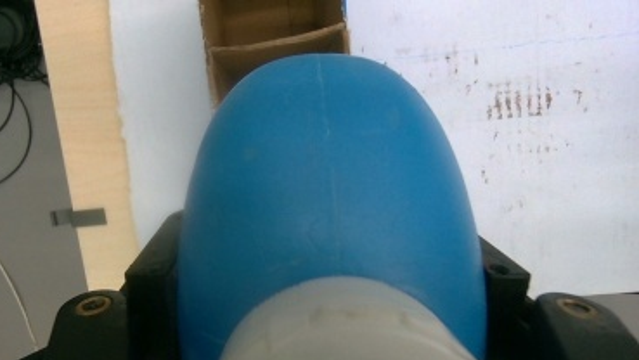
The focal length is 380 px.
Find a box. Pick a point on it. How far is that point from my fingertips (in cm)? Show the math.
Where the fingertips would meet: at (303, 233), depth ≈ 11.4 cm
Box: at (257, 30), depth ≈ 41.4 cm
Ahead = object depth - fingertip depth = 41.4 - 11.4 = 30.0 cm
Right of the fingertips ≈ -2.6 cm
Down from the fingertips ≈ -20.5 cm
Total distance = √(ahead² + right² + down²) = √(30.0² + (-2.6)² + (-20.5)²) = 36.4 cm
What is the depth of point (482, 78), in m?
0.419
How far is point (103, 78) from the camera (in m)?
0.449
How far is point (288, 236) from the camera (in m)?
0.071
